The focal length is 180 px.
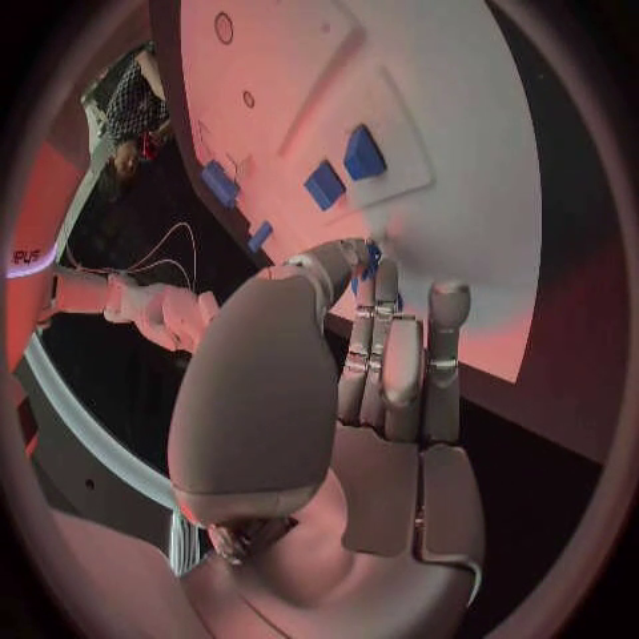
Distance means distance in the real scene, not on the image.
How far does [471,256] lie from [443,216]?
0.087 ft

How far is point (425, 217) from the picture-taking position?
0.295 feet

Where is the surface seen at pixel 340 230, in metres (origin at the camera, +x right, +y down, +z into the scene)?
(0.016, -0.064, 0.157)

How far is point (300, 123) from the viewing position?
0.092m

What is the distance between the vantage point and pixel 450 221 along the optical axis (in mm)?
80

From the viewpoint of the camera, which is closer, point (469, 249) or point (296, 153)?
point (469, 249)

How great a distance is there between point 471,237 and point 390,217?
0.053 meters

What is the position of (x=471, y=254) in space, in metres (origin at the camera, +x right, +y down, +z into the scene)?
(0.088, -0.030, 0.082)

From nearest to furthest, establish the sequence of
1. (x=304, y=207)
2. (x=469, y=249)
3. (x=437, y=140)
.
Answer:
(x=437, y=140) → (x=469, y=249) → (x=304, y=207)

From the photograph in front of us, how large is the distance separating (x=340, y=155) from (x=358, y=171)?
0.093ft

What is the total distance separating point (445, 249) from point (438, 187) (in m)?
0.035

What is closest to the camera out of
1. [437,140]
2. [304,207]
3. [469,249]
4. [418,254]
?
[437,140]

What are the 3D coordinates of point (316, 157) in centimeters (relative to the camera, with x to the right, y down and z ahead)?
(-0.4, -8.9, 10.6)

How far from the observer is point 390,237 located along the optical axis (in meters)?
0.122

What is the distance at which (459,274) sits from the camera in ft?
0.323

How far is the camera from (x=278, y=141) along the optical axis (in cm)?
11.4

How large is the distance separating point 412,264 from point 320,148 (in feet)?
0.305

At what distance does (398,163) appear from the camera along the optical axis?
2.87 inches

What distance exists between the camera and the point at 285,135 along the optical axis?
0.105 metres

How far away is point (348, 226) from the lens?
146 mm

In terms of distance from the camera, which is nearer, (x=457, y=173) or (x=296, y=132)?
(x=457, y=173)

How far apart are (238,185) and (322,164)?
0.194m
